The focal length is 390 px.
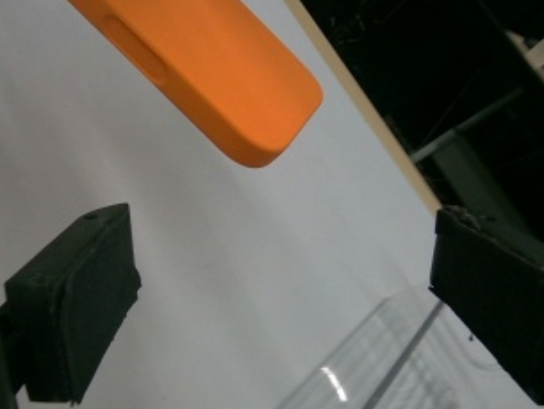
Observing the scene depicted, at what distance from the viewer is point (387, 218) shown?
0.381 m

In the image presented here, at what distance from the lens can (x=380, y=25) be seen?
6.351 feet

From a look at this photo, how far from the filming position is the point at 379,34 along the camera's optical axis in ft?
6.383

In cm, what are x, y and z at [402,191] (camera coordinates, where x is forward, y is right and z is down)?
(42.9, 14.1, -1.4)

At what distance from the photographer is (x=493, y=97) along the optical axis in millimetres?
1623

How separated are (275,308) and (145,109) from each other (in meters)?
0.156

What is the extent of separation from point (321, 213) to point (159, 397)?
19.1 centimetres

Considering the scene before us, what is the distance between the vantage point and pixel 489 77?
1.606 metres

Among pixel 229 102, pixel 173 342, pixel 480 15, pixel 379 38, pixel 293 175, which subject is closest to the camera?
pixel 229 102

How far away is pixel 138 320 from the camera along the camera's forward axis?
18.6cm

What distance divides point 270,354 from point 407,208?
10.03 inches

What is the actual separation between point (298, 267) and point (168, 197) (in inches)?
4.07

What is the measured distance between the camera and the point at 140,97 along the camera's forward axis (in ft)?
0.845

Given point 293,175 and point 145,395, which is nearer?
point 145,395

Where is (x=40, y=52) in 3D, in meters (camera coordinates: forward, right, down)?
(0.223, -0.140, -0.092)

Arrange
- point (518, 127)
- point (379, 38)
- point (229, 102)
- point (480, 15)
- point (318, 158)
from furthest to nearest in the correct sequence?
point (379, 38), point (518, 127), point (480, 15), point (318, 158), point (229, 102)

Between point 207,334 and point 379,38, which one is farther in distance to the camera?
point 379,38

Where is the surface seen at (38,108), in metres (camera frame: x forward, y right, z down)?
(0.206, -0.130, -0.054)

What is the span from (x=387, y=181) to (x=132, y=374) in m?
0.326

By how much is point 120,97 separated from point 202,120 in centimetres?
15.9

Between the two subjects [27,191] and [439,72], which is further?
[439,72]

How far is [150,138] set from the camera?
24.6cm

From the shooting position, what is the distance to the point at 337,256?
1.003ft
